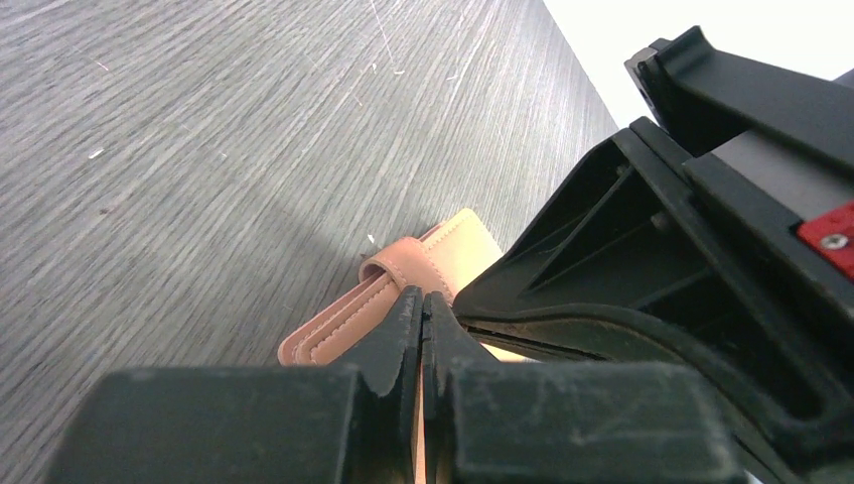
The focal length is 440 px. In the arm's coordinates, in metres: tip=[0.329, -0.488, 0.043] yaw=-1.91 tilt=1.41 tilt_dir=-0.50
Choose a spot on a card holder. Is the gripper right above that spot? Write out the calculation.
Card holder: pixel (337, 325)
Going straight down, the gripper lands at: (419, 296)
Error right in the image ~ -0.025 m
Error up in the image ~ -0.012 m
Image right, in the arm's axes = (cos(yaw), sin(yaw)) = (cos(-1.91), sin(-1.91)) = (-0.333, -0.943)
Image up, in the arm's axes = (-sin(yaw), cos(yaw)) = (0.943, -0.333)
Move = error right * image right + error up * image up = -0.025 * (-0.333, -0.943) + (-0.012) * (0.943, -0.333) = (-0.003, 0.028) m
New position = tip + move = (0.329, -0.488) + (-0.003, 0.028) = (0.326, -0.460) m
Distance to move = sqrt((-0.003)**2 + 0.028**2) = 0.028 m
Lined up (within 0.02 m)? 0.028 >= 0.02, so no
